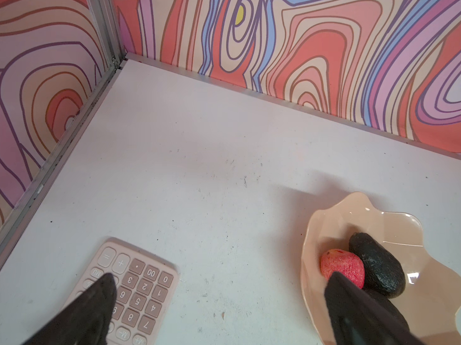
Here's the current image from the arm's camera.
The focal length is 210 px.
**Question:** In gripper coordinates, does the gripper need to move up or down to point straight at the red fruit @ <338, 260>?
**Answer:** Down

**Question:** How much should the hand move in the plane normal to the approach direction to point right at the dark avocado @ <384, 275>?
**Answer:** 24.3 cm to the right, 18.3 cm down

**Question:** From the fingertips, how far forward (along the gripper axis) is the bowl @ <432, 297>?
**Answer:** Roughly 13.9 cm

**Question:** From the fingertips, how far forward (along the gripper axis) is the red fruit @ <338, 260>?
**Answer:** Roughly 15.4 cm

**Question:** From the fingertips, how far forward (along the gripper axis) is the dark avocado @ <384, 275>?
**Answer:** Roughly 14.4 cm

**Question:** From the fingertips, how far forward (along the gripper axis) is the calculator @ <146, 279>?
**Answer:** Roughly 13.6 cm

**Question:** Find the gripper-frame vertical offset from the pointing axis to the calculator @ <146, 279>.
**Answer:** 17.4 cm down

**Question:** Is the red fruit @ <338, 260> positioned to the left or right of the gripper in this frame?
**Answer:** Right

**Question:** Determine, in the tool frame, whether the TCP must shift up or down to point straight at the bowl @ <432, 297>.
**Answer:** Down

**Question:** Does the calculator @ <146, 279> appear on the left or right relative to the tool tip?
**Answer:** Left

